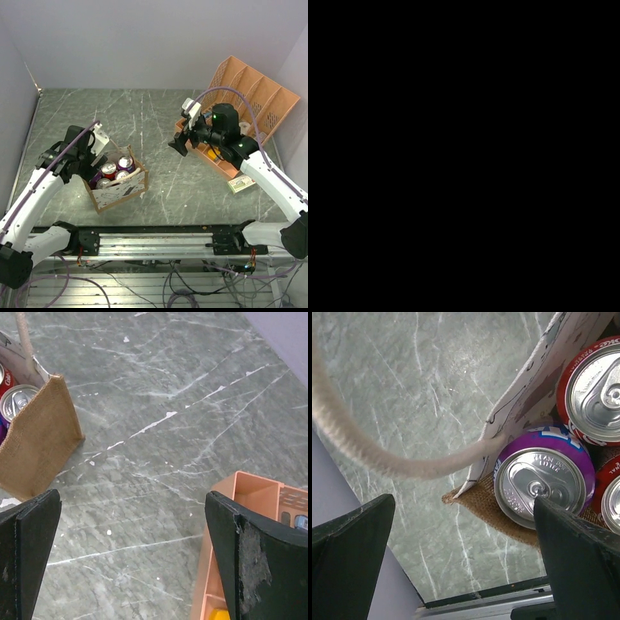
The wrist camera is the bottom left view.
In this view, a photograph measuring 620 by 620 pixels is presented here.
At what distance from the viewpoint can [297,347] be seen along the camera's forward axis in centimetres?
49.9

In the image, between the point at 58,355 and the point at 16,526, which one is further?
the point at 58,355

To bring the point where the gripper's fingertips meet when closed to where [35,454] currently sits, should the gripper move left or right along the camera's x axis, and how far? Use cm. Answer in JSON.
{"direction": "left", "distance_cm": 14.2}

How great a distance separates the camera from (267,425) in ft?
1.576

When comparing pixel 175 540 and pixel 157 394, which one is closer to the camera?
pixel 175 540

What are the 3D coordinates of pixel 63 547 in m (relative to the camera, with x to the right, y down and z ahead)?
(-0.132, 0.119, 0.359)

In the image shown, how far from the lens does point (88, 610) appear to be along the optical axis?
342 mm

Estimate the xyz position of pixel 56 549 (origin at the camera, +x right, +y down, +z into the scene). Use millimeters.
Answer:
(-141, 120, 357)

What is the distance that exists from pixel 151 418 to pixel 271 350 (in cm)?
31.4

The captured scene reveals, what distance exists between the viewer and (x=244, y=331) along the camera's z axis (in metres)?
0.543

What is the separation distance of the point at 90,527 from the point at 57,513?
24.7 centimetres

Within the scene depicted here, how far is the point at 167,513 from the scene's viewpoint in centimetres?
40.0

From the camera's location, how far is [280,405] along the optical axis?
0.500 metres

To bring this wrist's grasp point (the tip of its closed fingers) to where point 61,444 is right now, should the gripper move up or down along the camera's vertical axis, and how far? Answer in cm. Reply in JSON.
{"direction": "up", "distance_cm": 4.7}

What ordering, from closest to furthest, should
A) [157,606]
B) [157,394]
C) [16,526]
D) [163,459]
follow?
[16,526] → [157,606] → [163,459] → [157,394]

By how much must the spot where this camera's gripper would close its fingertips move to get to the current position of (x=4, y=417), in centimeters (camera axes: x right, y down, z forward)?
(-16.4, -7.3, 13.4)

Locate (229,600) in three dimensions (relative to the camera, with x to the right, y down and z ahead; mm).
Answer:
(33, 59, 112)

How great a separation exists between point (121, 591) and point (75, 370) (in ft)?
1.231

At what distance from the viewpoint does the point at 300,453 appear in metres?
0.474

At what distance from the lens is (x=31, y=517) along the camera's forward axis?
0.341 feet

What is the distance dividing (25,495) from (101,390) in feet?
0.728

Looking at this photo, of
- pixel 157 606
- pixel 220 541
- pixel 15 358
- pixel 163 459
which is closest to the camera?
pixel 220 541

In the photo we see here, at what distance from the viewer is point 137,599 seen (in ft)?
1.170

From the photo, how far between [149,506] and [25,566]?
30.4 centimetres

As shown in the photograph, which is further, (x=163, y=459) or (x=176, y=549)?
(x=163, y=459)

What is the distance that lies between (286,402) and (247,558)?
1.618 feet

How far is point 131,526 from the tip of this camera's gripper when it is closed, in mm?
249
